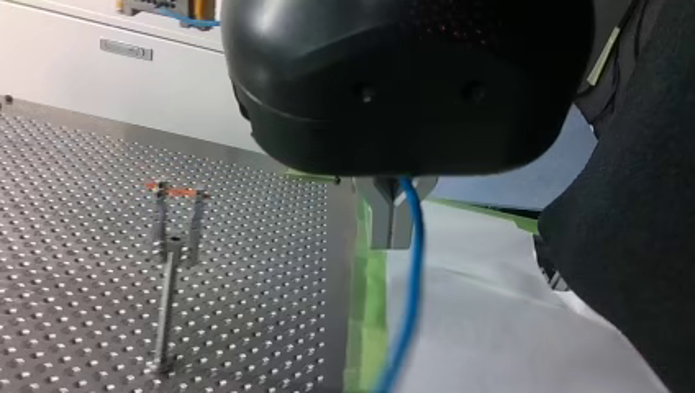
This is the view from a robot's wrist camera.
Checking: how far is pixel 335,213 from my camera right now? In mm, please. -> Estimated at 695 millimeters.
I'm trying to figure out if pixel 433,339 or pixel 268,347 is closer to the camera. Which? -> Pixel 268,347 is nearer.
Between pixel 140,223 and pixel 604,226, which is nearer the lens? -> Pixel 140,223 is closest.
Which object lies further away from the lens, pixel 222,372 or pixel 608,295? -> Farther: pixel 608,295
